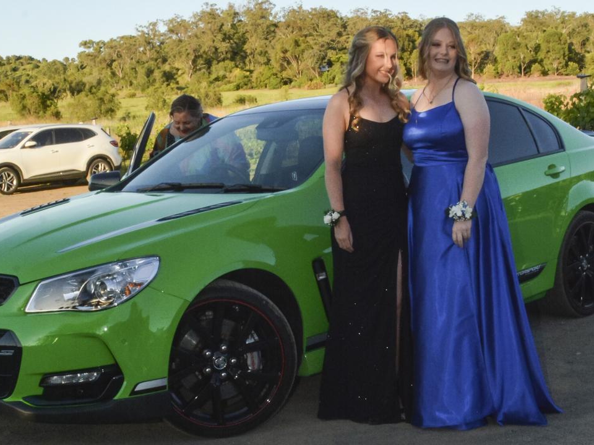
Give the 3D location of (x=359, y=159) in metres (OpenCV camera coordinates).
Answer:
(0.30, -0.31, 4.16)

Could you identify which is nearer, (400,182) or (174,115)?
(400,182)

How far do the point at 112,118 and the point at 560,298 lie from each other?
171 feet

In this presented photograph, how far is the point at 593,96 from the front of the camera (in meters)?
18.5

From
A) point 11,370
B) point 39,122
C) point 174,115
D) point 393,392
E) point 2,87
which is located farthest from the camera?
point 2,87

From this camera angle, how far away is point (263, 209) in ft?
13.5

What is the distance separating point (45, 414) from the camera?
140 inches

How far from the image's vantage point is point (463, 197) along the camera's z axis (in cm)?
418

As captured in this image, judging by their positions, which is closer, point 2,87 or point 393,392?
point 393,392

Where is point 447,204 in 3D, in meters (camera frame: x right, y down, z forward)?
(0.75, -0.09, 4.25)

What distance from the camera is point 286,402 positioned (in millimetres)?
4137

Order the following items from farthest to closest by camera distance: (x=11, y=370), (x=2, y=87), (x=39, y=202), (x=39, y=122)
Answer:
(x=2, y=87) → (x=39, y=122) → (x=39, y=202) → (x=11, y=370)

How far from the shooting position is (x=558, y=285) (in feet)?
19.1

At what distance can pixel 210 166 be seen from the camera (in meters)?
4.88

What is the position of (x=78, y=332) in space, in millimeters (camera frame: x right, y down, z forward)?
(-902, 453, 3482)

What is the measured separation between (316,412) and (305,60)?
247 feet

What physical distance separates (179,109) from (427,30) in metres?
2.86

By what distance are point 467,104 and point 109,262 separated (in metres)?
1.89

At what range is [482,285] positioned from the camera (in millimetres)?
4283

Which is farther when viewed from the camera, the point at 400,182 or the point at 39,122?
the point at 39,122

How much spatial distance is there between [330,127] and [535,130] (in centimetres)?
214

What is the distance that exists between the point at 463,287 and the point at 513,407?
623mm

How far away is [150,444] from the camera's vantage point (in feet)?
13.0
